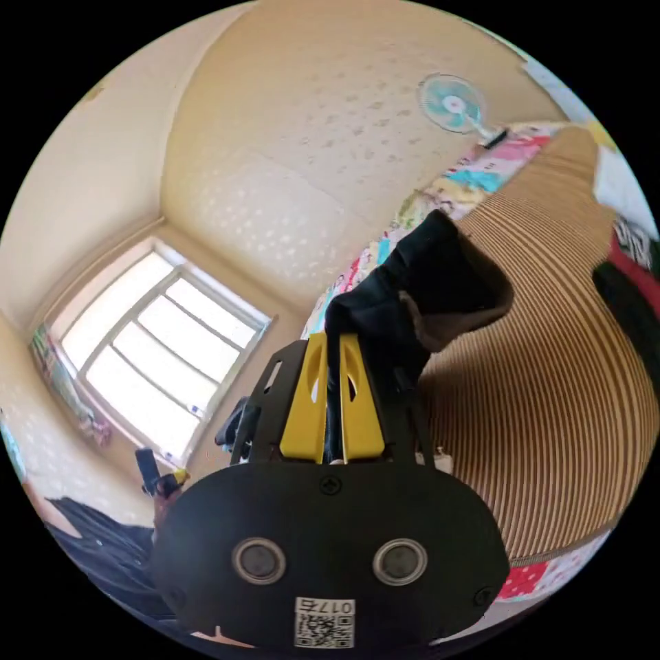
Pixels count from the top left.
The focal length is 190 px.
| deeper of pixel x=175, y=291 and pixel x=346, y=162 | pixel x=175, y=291 |
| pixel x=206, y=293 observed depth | 2.26 metres |
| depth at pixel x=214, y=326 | 2.21 metres |
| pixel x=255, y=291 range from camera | 2.32 metres |
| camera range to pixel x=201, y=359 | 2.04 metres |
